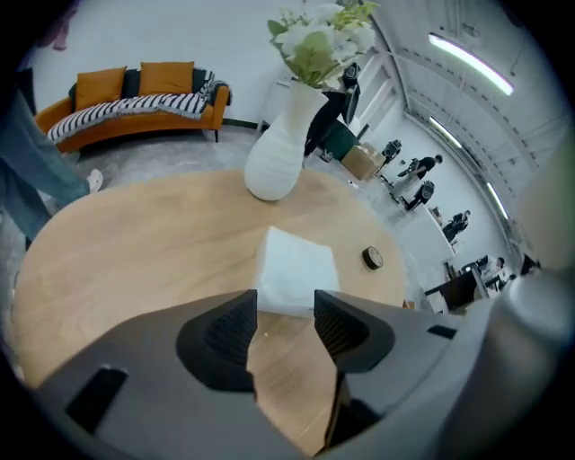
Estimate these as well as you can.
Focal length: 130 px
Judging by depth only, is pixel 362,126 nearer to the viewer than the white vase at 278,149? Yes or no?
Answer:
No
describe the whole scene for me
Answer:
The wrist view looks over a light wooden table in a large, bright indoor space, with the gripper's jaws at the bottom. On the table are a vase with flowers, a white block-shaped item and a small black ring that looks like a tape roll. Behind it are an orange sofa with cushions and a striped throw, part of a person's legs at the left, and a work area with desks and equipment at the right.
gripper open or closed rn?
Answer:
Open
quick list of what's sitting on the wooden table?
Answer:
Vase with flowers, white block-shaped item, small black ring
